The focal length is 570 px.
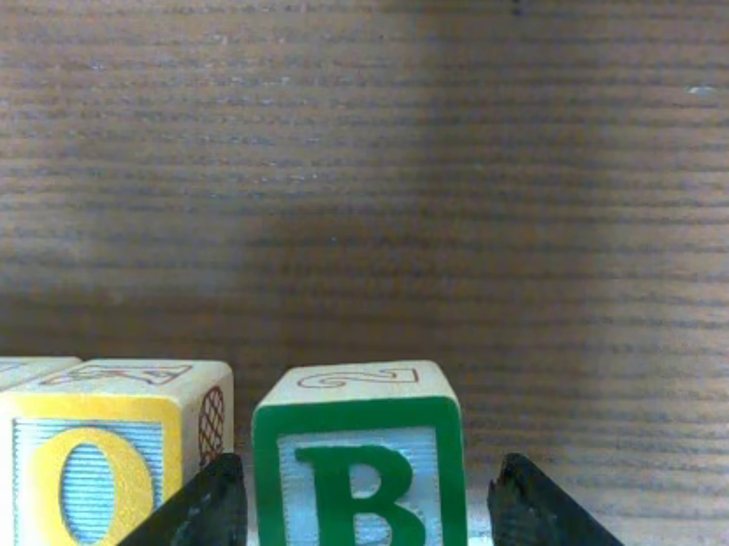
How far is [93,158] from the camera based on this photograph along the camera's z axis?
0.111 meters

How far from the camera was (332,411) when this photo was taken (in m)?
0.078

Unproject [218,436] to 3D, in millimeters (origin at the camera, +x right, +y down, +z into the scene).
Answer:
(-26, 29, 100)

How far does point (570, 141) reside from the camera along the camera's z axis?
108 millimetres

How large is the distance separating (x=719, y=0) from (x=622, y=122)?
28mm

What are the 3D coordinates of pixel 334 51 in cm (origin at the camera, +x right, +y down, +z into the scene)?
(-0.6, -4.2, 10.9)

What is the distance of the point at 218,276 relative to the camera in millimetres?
111

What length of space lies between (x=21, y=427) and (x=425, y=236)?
0.241 feet

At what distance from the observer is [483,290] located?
109 mm

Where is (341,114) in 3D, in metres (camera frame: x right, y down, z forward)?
(-0.004, -0.030, 0.109)

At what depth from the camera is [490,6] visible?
0.354 ft

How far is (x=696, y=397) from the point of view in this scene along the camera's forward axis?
0.356ft

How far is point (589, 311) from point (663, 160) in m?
0.032

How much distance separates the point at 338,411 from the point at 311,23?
0.241 ft

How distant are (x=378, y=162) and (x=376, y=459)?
5.6cm

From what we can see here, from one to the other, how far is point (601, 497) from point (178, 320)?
0.089 meters

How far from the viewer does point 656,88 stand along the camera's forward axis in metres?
0.107

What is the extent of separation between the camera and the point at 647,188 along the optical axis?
0.108 m
